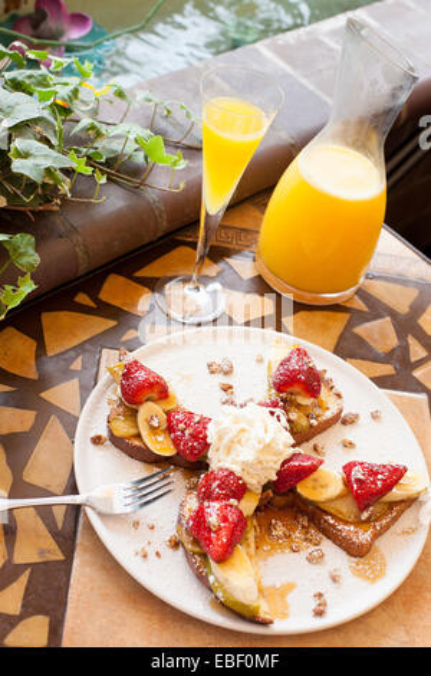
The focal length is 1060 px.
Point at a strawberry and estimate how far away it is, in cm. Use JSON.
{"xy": [217, 528], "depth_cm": 70.4}
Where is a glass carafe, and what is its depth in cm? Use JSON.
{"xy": [336, 180], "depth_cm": 87.4}
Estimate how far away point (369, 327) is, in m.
0.92
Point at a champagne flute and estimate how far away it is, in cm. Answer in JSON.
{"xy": [221, 174], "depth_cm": 84.7}
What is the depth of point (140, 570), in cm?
71.8
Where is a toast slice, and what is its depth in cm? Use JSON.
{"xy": [229, 565], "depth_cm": 70.3}
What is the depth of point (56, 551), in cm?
73.8
